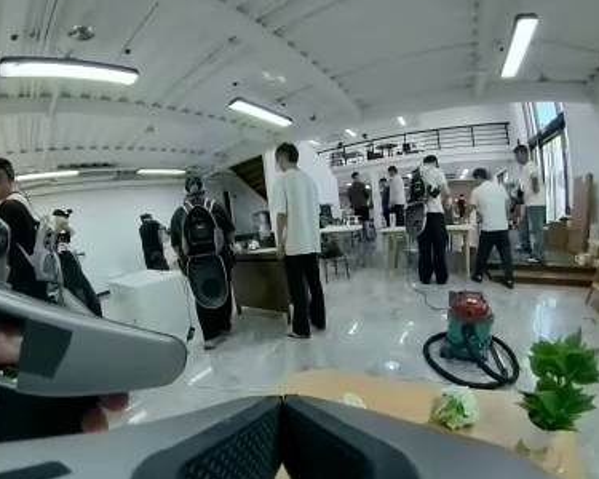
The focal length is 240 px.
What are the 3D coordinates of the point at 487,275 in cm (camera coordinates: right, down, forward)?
(271.7, 43.1, 298.1)

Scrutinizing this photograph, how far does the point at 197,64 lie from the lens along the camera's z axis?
233.5 cm

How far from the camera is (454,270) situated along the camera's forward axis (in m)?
3.473

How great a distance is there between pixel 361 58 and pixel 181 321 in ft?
13.089

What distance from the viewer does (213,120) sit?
3.841 meters

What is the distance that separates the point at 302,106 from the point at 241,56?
1630 mm

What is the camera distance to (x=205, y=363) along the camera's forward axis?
5.871ft

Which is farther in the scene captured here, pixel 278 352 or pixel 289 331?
pixel 289 331

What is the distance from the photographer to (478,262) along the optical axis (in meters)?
2.882

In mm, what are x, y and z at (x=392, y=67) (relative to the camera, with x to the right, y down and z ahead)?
(1222, -2296, 2847)

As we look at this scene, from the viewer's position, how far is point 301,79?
302.8cm

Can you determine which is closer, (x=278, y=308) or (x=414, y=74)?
(x=278, y=308)

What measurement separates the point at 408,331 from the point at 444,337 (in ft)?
1.072

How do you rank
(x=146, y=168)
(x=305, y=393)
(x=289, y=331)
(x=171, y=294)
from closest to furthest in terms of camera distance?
(x=305, y=393) → (x=289, y=331) → (x=171, y=294) → (x=146, y=168)

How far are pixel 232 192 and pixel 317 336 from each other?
4500 millimetres

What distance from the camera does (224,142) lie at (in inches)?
193.99

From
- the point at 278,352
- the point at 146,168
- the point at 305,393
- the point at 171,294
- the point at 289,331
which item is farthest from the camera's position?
the point at 146,168

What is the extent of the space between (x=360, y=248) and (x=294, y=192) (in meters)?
2.963

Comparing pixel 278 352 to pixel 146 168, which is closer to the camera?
pixel 278 352

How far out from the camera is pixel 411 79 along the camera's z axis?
309.3 centimetres

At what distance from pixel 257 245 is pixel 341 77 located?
2.559m

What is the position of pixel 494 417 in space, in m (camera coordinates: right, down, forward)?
(0.607, 0.510, 0.499)

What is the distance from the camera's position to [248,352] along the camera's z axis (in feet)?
6.292
